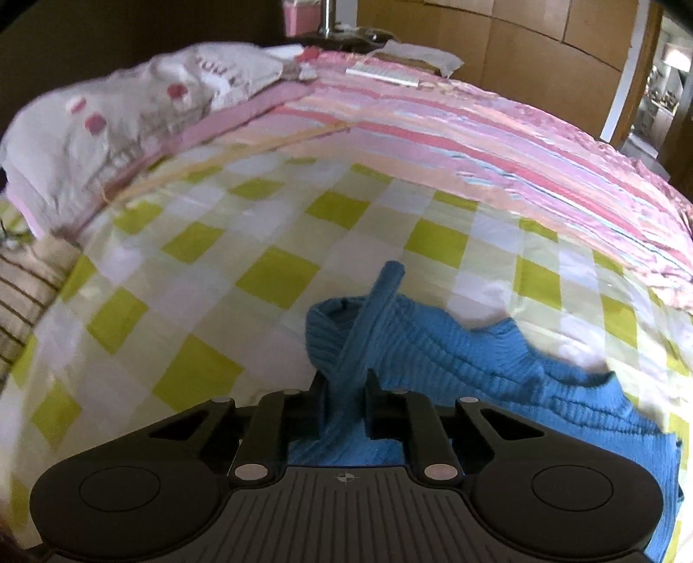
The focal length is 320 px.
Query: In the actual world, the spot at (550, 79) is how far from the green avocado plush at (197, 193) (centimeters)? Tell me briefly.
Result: I can't find the green avocado plush in this picture.
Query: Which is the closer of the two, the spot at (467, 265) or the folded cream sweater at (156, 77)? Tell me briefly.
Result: I don't see a folded cream sweater.
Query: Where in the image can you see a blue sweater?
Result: (455, 345)
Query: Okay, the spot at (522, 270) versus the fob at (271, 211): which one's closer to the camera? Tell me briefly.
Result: This photo doesn't show any fob.
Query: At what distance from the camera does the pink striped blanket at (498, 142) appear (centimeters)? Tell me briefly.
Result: Roughly 53.9cm from the viewpoint.
